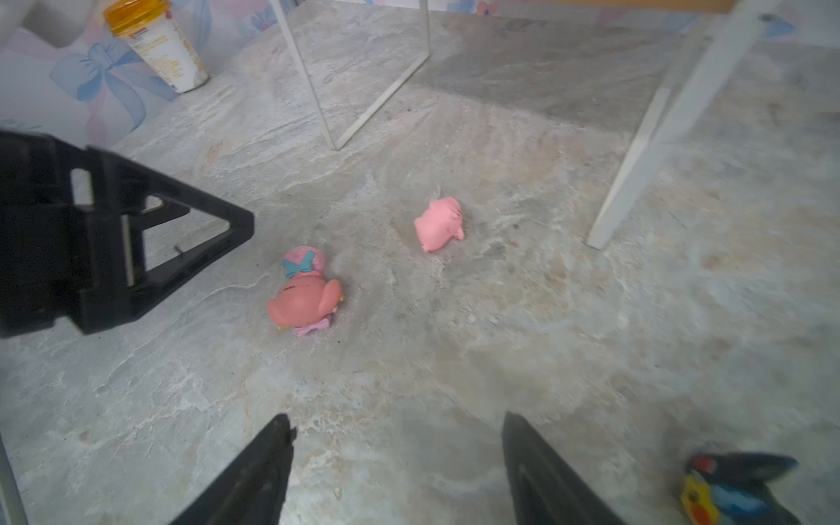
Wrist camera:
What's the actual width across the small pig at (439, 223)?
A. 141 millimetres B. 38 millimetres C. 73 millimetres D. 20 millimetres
B. 38 millimetres
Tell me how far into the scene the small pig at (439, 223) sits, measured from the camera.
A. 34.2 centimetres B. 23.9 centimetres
B. 23.9 centimetres
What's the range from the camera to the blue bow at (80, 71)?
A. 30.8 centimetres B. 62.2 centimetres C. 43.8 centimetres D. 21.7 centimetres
C. 43.8 centimetres
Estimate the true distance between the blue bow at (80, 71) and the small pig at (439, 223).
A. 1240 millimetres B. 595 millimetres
B. 595 millimetres
